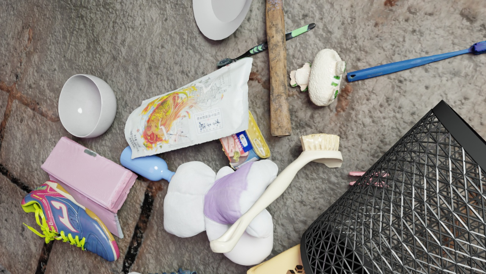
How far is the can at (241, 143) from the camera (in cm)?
60.1
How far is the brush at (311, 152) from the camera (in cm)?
47.6
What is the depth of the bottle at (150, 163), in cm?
69.2
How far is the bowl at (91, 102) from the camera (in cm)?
74.8
